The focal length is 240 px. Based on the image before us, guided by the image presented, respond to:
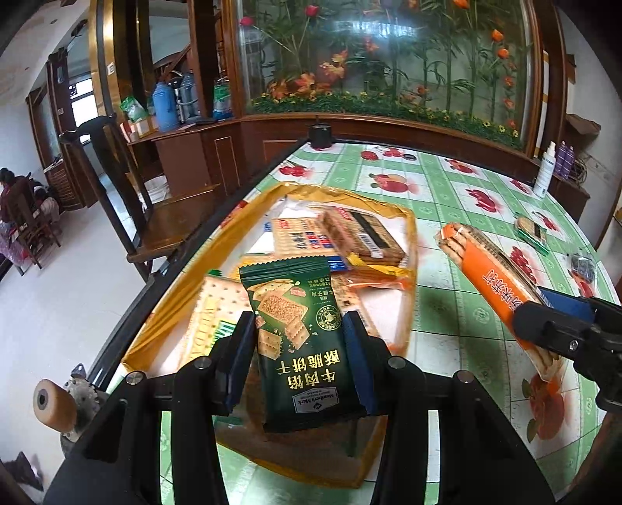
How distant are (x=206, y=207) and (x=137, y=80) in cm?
154.1

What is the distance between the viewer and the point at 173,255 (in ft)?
0.900

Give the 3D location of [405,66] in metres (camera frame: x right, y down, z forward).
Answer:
(0.558, -0.990, 0.875)

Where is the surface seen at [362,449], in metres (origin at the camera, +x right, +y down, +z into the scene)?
(0.040, 0.121, 0.109)

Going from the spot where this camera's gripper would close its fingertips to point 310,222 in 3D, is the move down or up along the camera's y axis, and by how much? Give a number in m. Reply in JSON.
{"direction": "up", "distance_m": 0.072}

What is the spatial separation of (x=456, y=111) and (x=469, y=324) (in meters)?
1.335

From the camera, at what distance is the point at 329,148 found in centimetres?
57.4

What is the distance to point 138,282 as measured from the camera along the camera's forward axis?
1285mm

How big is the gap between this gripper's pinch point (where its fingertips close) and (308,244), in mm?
102

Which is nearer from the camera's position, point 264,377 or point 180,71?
point 264,377

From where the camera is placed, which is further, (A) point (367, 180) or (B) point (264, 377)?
(A) point (367, 180)

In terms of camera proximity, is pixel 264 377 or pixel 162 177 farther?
pixel 162 177

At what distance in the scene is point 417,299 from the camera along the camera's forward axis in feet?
0.707

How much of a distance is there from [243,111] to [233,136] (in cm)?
16.7

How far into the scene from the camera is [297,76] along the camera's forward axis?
103.7cm

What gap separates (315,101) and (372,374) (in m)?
1.362

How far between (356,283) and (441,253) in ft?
0.472

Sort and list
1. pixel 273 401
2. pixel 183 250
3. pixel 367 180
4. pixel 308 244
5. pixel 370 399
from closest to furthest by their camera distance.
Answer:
pixel 370 399 < pixel 273 401 < pixel 308 244 < pixel 183 250 < pixel 367 180

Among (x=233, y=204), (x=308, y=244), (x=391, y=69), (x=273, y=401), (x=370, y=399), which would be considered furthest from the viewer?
(x=391, y=69)

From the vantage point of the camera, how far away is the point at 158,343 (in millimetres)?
164

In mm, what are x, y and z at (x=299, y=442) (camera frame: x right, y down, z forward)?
(0, 112, 111)

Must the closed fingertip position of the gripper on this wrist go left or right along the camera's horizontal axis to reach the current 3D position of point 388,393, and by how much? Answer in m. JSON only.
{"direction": "right", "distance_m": 0.030}

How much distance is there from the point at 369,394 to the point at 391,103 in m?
1.371

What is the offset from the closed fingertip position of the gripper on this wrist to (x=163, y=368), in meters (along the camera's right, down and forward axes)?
(-0.117, 0.063, 0.036)

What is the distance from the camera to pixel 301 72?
1019 mm

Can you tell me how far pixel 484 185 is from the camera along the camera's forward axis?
41.7 cm

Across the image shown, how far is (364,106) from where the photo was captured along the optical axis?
3.527ft
